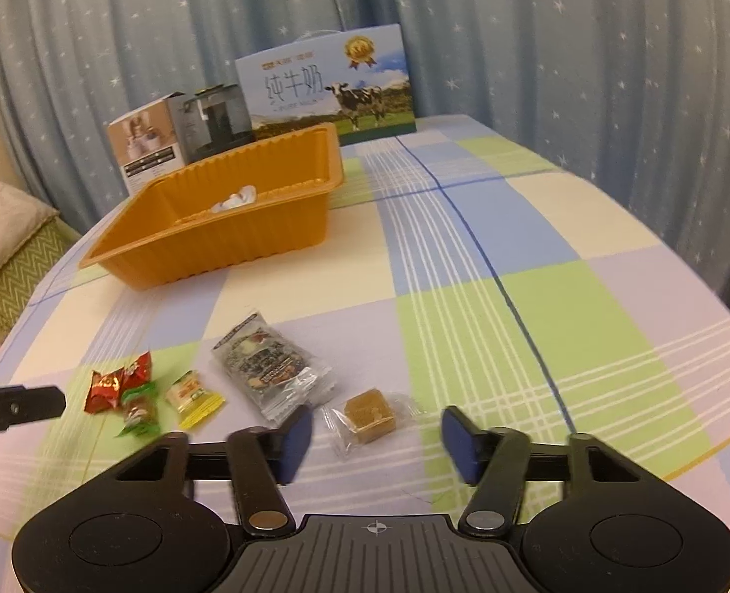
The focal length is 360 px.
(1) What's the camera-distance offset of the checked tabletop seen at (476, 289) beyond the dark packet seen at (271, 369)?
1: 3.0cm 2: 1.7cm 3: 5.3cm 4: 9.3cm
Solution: 3
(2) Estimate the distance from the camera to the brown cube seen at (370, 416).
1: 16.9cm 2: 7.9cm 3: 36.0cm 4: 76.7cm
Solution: 1
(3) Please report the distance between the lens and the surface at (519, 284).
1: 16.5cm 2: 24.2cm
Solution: 2
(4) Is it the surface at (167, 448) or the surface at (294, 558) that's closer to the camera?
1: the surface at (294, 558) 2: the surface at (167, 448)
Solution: 1
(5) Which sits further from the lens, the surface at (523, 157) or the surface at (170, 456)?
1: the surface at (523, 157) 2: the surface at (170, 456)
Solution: 1
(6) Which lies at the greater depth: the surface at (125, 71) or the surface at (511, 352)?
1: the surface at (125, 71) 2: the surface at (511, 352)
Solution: 1
